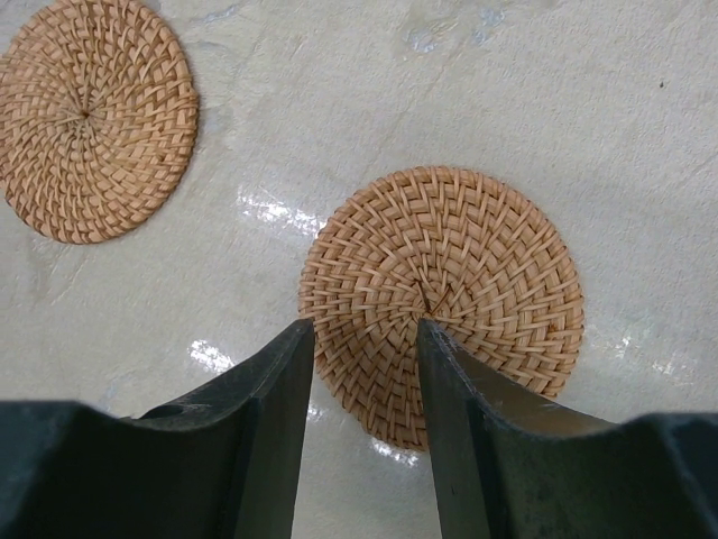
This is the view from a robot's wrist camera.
Q1. Check whether the distance from the camera to the spot at (590, 113) exceeds 30 centimeters.
A1. no

Q2. Tell me the distance from the viewpoint to the spot at (173, 237).
A2. approx. 18.3 centimeters

Q3. what's the real distance the spot at (607, 107) to the spot at (260, 49)
A3. approx. 12.9 centimeters

Q4. in the picture how much farther away the spot at (260, 49) is than the spot at (562, 55)
A4. approx. 2.5 centimeters

Q5. Do you think the spot at (97, 190) or the spot at (607, 107) is closer to the camera?
A5. the spot at (607, 107)

